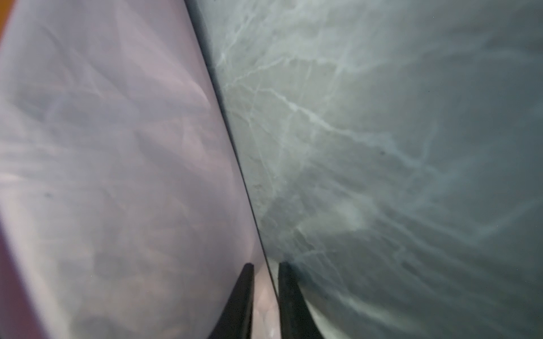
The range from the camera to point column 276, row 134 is 7.5 cm.
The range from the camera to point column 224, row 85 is 8.9 cm.
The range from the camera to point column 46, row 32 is 5.0 cm.
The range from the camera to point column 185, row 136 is 7.7 cm.
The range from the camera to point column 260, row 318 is 9.9 cm.
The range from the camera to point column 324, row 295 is 8.1 cm.
